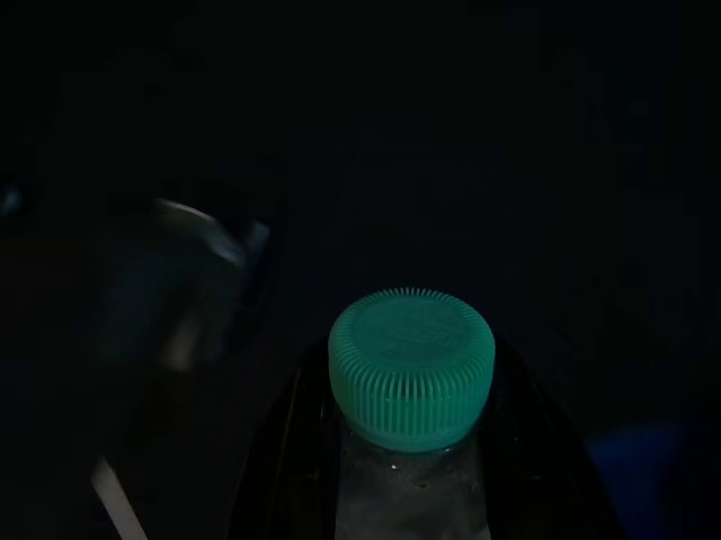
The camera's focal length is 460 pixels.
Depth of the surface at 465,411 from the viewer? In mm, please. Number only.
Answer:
74
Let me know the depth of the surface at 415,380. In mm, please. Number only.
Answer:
69
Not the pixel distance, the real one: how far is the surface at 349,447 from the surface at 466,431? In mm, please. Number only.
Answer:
21
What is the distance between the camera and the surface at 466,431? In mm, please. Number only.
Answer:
78
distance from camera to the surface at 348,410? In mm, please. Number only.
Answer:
73
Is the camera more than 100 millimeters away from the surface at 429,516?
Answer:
no
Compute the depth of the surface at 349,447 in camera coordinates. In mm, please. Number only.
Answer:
82
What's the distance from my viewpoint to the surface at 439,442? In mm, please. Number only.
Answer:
77
